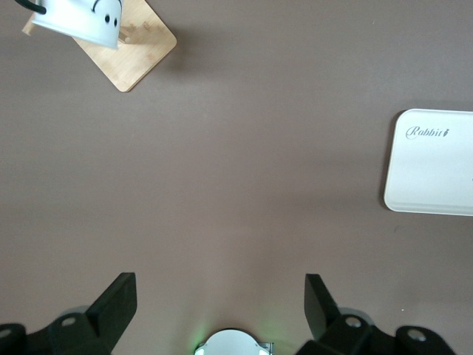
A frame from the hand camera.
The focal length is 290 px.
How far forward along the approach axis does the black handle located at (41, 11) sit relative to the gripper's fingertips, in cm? 16.5 centimeters
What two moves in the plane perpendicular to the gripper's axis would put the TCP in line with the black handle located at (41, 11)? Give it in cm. 20.4 centimeters to the left and 23.2 centimeters up
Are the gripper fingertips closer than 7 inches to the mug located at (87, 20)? nope
